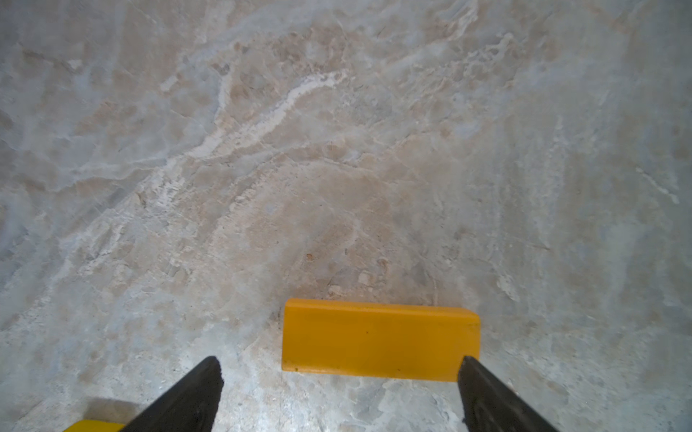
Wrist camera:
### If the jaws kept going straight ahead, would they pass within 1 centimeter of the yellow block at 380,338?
No.

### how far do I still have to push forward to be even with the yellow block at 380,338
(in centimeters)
1.7

